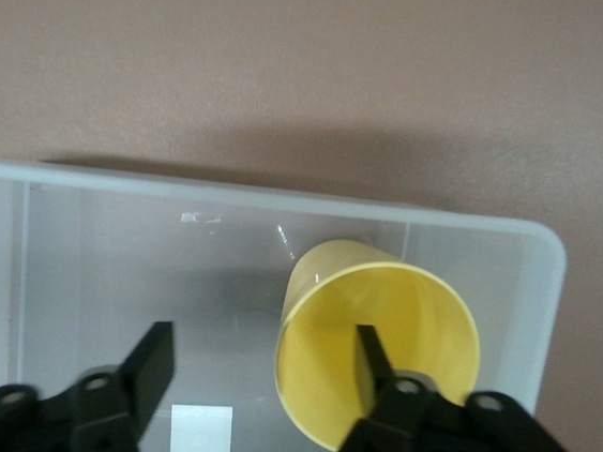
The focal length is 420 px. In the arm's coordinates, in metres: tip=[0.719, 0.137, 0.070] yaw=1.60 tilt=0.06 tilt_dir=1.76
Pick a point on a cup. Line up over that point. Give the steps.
Cup: pixel (347, 285)
Going straight down, the gripper lands at: (265, 301)
Gap right in the image ≈ 0.046 m
Gap up in the image ≈ 0.008 m
Image right, in the arm's axes = (cos(yaw), sin(yaw)) = (cos(1.60), sin(1.60)) = (-0.029, 1.000)
Image up, in the arm's axes = (-sin(yaw), cos(yaw)) = (-1.000, -0.029)
Move = gap right * image right + gap up * image up = 0.046 * (-0.029, 1.000) + 0.008 * (-1.000, -0.029) = (-0.009, 0.046) m
Target = tip + move = (0.719, 0.137) + (-0.009, 0.046) = (0.710, 0.183) m
Distance to move = sqrt((-0.009)^2 + 0.046^2) = 0.047 m
Already lined up (within 0.02 m)? 0.047 >= 0.02, so no
